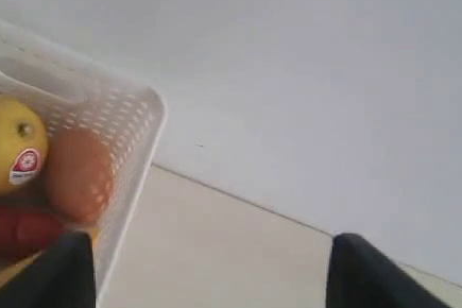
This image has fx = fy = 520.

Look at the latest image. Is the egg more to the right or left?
left
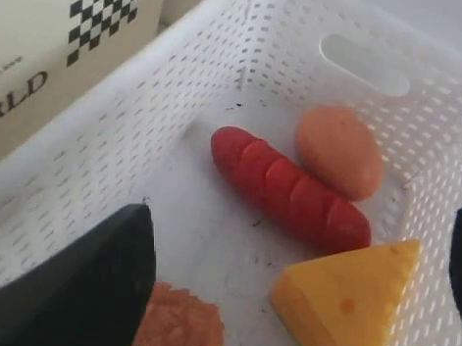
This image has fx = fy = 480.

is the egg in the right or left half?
right
